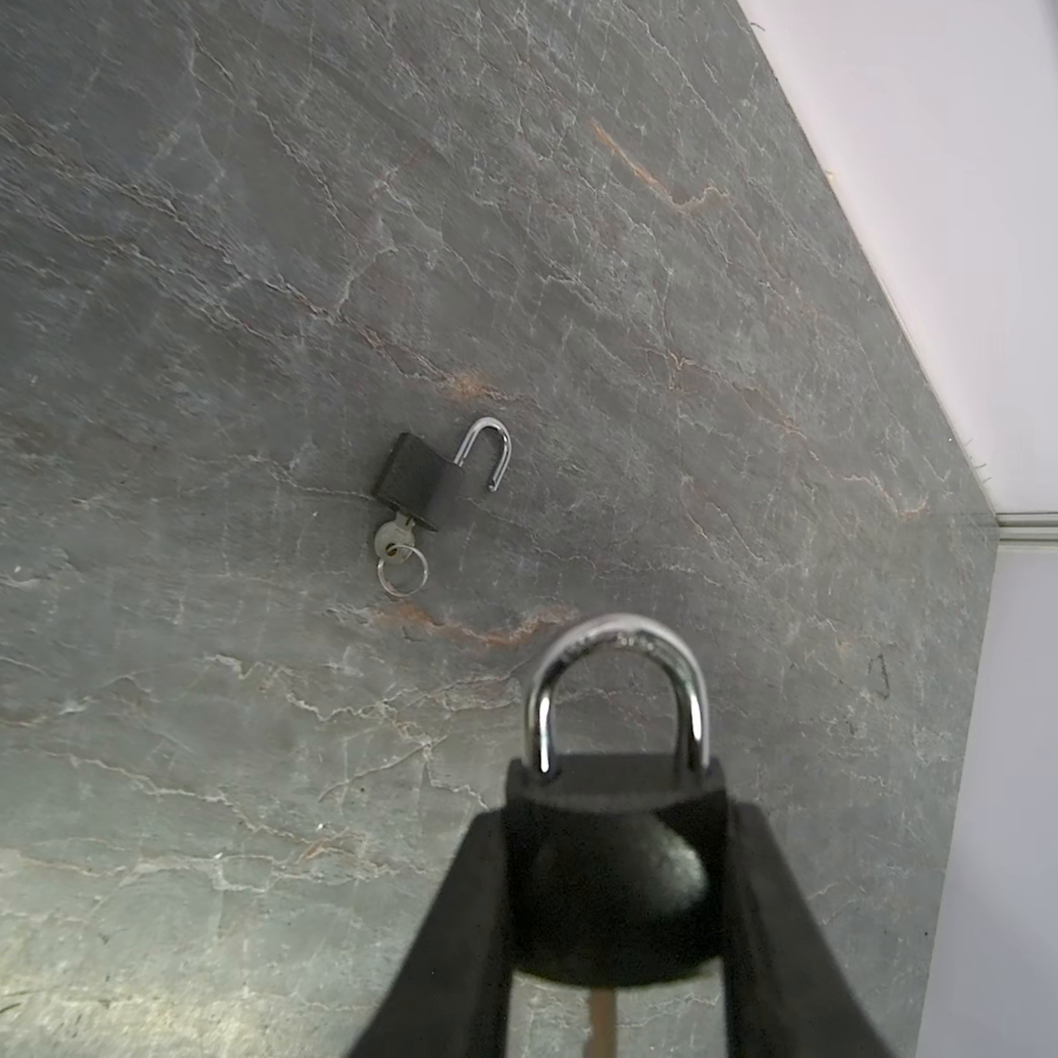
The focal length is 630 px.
<question>How far is the padlock at pixel (613, 820) from me, looking through this camera (cm)? Tell me briefly.</question>
<answer>About 8.3 cm.</answer>
<question>Can you estimate how wide the padlock at pixel (613, 820) actually is (cm)? Tell me briefly.</question>
<answer>Best guess: 3.1 cm.</answer>
